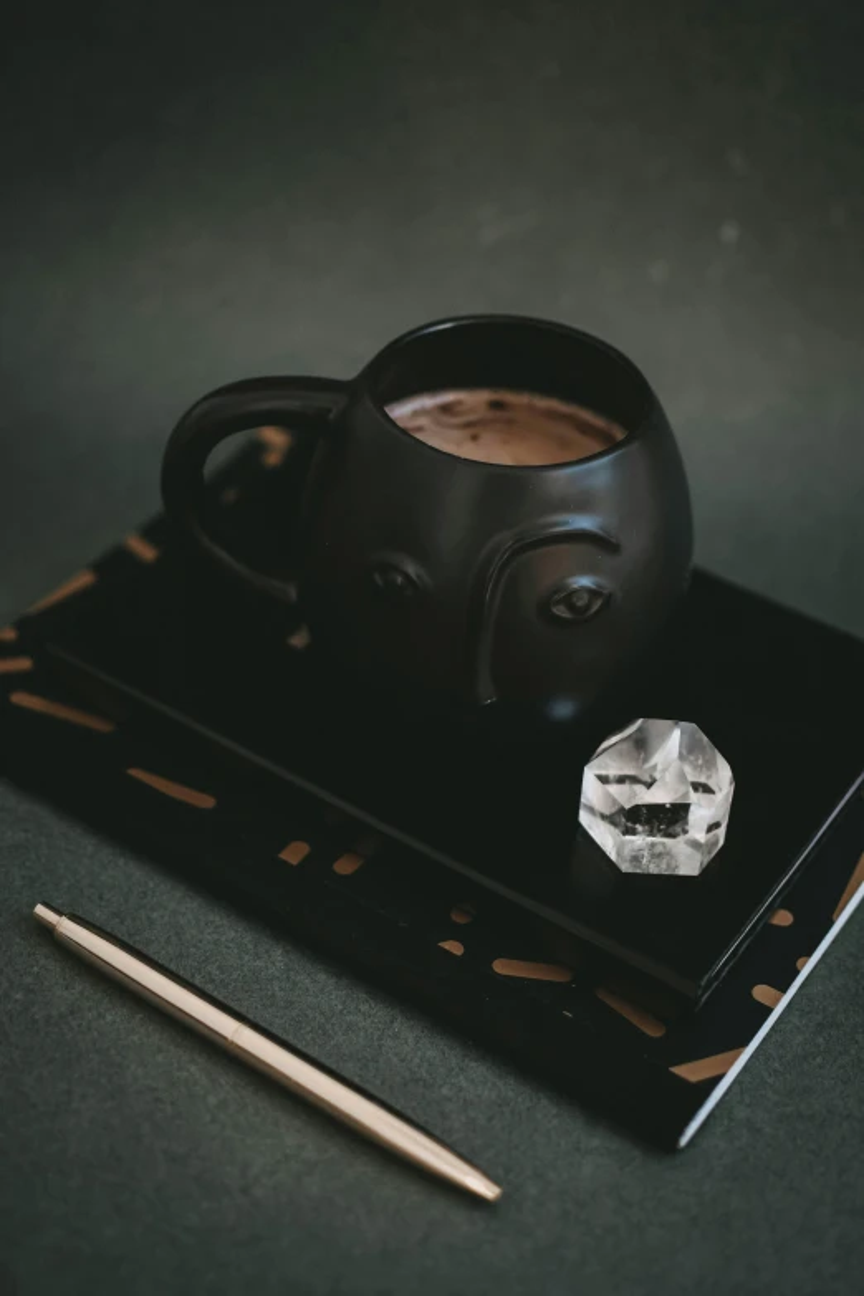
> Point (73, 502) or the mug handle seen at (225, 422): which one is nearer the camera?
the mug handle seen at (225, 422)
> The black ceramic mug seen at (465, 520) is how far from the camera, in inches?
approx. 24.7 inches
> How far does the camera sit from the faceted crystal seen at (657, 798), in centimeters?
approx. 64.3 centimeters
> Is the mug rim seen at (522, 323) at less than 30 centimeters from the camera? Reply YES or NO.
NO
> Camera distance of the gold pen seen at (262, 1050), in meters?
approx. 0.627 meters
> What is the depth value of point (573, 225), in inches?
approx. 35.6 inches
